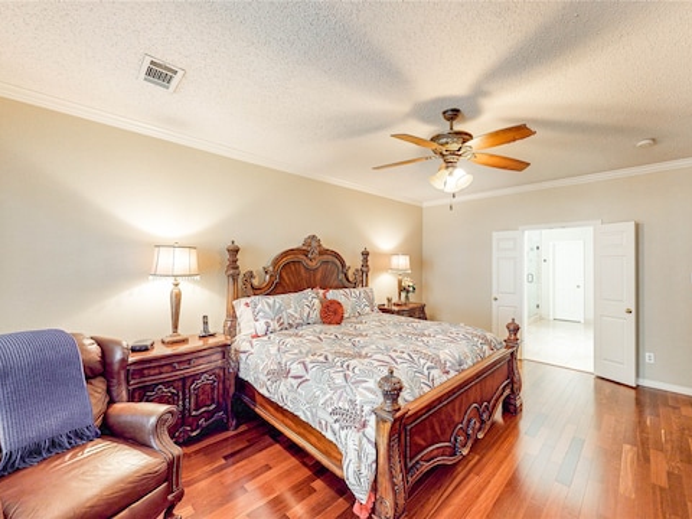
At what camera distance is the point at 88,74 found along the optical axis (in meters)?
2.26

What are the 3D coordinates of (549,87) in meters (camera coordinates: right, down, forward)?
(1.40, -1.17, 1.97)

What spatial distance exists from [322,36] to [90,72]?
161cm

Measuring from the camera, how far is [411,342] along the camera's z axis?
2632mm

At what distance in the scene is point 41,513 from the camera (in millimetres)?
1375

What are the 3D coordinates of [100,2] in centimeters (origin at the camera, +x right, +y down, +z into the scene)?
(-113, -121, 162)

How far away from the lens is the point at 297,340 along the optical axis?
2810mm

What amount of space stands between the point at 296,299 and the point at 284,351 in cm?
95

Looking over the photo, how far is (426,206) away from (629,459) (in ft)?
15.1

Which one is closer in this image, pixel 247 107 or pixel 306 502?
pixel 306 502

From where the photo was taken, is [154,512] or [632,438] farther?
[632,438]

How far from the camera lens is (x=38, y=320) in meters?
2.59

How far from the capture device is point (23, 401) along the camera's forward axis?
1.80 meters

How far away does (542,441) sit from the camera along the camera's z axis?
7.99ft

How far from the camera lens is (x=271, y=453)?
2.56m

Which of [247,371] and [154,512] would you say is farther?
[247,371]

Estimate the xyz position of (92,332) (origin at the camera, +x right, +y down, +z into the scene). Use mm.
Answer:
(-2002, 588, 2790)

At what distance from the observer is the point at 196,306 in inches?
131

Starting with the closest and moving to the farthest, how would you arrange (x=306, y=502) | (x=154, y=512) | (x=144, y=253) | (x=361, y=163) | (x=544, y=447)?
1. (x=154, y=512)
2. (x=306, y=502)
3. (x=544, y=447)
4. (x=144, y=253)
5. (x=361, y=163)

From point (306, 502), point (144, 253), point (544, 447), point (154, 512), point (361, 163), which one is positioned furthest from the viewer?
point (361, 163)

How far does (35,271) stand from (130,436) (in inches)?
60.0

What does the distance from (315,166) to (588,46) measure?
2.90 m

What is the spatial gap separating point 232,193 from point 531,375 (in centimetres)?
437
